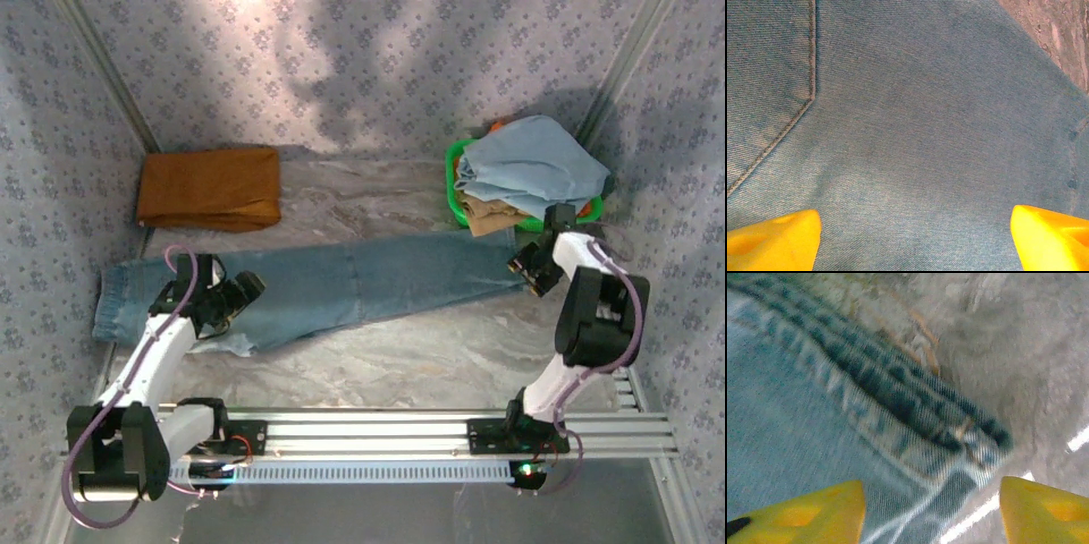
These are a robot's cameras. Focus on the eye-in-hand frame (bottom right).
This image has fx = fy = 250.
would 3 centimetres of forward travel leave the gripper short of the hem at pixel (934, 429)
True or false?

false

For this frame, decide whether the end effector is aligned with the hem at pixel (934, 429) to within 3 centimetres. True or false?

true

